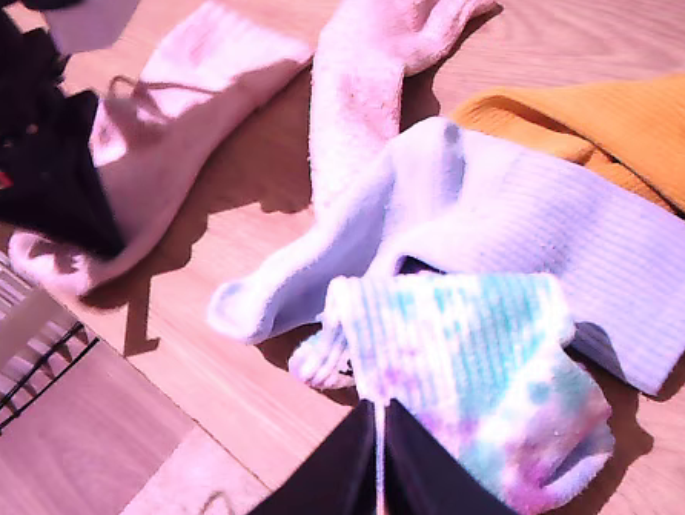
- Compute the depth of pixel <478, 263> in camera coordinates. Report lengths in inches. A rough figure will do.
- ~11 inches
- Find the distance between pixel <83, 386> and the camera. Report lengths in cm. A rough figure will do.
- ~134 centimeters
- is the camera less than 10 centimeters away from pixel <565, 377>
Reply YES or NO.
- NO
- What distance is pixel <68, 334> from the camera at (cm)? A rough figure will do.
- ~140 centimeters
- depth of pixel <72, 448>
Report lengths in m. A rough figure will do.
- ~1.27 meters
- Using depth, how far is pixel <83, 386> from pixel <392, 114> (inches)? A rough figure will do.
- ~45 inches
